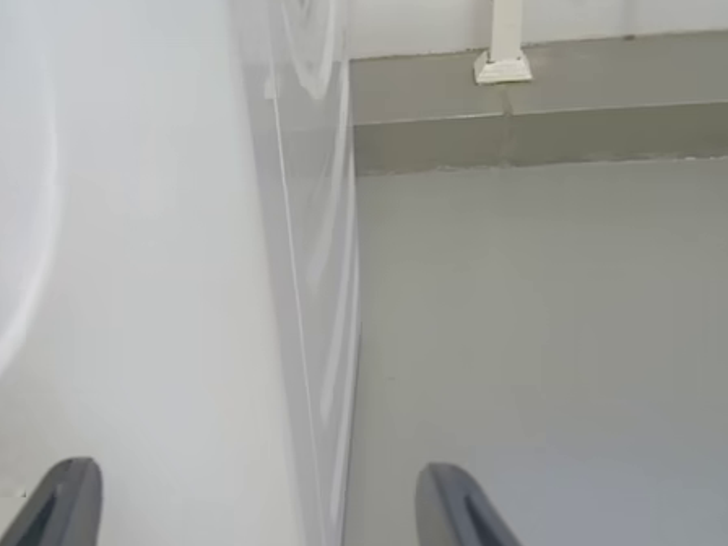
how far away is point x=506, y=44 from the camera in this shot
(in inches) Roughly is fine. 42 inches
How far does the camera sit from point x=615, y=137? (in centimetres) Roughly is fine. 101 centimetres
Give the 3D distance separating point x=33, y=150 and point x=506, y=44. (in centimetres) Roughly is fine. 87 centimetres
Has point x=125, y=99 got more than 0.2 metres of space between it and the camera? yep
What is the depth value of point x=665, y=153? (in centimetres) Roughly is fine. 102 centimetres
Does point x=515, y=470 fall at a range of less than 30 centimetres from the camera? nope
